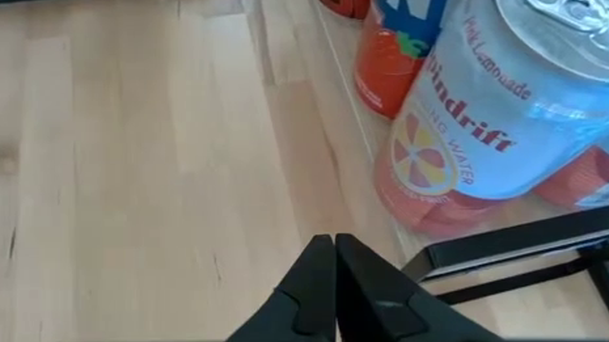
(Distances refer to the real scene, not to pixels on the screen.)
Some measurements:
| straight-line distance the spot at (163, 285) to the spot at (368, 290) | 29.9 cm |
| the spot at (567, 112) distance from lens | 12.6 cm |
| the spot at (342, 171) camera range | 40.1 cm |
| depth reading for the spot at (312, 168) | 40.0 cm |
